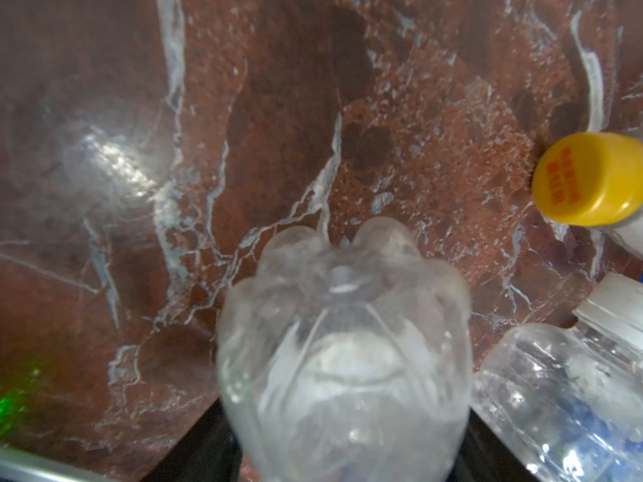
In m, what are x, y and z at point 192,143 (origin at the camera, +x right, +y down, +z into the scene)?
(-0.033, -0.024, 0.073)

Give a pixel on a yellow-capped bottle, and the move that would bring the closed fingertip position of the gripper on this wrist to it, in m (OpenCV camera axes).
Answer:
[593, 179], offset (0.081, -0.069, -0.013)

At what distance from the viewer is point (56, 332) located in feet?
0.28

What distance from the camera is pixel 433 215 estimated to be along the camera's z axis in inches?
3.93

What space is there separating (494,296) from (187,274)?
133 mm

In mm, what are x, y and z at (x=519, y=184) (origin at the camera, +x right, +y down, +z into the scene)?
(80, -21, 104)

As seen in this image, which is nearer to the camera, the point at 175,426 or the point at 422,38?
the point at 422,38

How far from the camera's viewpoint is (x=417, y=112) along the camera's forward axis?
83 millimetres

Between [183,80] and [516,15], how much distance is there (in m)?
0.10

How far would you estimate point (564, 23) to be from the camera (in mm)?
83

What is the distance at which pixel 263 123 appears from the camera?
75mm

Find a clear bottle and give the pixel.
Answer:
[342, 354]

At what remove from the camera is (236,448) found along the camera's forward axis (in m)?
0.09

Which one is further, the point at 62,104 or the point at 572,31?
the point at 572,31

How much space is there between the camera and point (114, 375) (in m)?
0.09

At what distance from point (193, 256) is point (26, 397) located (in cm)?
6.6

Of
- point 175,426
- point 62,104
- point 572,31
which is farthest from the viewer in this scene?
point 175,426

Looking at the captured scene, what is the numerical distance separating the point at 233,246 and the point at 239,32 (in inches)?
2.08

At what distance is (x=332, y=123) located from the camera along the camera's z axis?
7.9 cm
